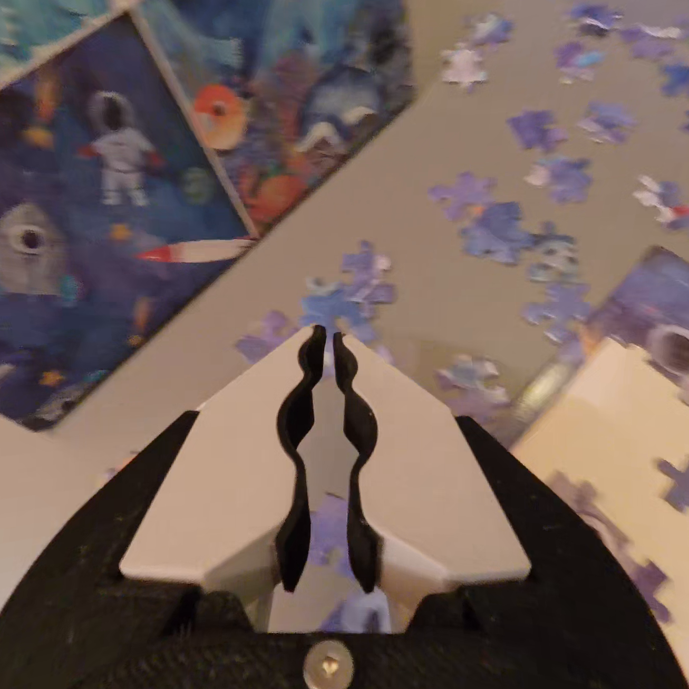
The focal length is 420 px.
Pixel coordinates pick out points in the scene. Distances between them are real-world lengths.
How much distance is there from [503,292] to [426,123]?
0.13 meters

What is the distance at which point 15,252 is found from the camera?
16.3 cm

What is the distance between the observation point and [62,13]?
0.501ft

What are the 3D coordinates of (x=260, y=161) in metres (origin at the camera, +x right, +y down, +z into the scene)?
(-0.044, -0.094, 0.230)

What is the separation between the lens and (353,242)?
0.25 m

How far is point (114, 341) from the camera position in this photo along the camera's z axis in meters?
0.21

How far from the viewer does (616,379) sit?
8.56 inches

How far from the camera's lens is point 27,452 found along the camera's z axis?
7.68 inches

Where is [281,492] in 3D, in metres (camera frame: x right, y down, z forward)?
(-0.012, 0.027, 0.075)

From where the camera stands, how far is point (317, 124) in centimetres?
24.7

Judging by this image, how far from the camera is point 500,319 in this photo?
0.23 meters

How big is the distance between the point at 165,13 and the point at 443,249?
0.16m

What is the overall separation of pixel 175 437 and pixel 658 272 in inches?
10.55

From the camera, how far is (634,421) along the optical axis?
0.21m

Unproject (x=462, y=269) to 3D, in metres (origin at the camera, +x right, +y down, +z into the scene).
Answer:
(0.066, -0.041, 0.244)

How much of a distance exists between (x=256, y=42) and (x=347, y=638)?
23.5 cm
